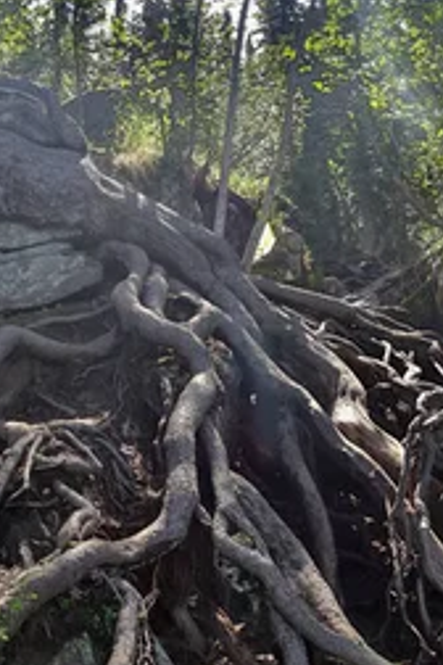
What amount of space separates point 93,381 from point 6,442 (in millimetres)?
1126

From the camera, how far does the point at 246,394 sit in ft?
24.8

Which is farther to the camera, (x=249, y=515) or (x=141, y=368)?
(x=141, y=368)

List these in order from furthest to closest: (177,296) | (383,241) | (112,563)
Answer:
(383,241)
(177,296)
(112,563)

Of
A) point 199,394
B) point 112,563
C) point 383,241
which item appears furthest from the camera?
point 383,241

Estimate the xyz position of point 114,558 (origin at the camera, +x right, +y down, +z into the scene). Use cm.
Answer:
(-55, 116, 540)

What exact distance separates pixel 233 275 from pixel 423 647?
3.47 metres

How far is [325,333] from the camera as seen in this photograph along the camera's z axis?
29.1 ft

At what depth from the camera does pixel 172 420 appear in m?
6.40

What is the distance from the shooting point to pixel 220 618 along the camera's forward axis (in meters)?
6.00

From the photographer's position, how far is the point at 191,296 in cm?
801

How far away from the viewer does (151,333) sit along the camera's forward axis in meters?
7.14

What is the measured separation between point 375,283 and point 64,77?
7906mm

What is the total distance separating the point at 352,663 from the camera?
548 cm

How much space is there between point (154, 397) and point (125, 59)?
36.7ft

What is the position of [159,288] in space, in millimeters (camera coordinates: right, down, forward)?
(-456, -323, 7723)

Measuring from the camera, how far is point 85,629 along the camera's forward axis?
17.5 feet

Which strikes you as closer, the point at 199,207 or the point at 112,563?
the point at 112,563

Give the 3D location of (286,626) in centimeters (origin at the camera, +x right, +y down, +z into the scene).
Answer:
(35, 158, 565)

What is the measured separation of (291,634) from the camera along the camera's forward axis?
562 cm

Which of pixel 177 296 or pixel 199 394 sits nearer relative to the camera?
pixel 199 394

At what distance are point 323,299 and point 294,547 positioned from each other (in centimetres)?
394

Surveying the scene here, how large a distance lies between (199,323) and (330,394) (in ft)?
3.80
